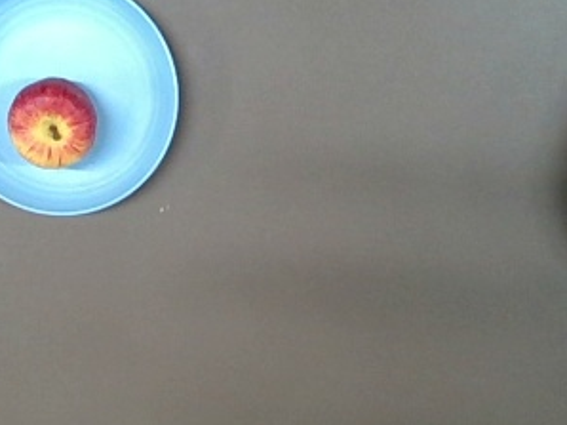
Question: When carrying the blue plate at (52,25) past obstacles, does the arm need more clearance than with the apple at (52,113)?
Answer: yes

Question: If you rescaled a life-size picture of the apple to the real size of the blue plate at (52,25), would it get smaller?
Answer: no

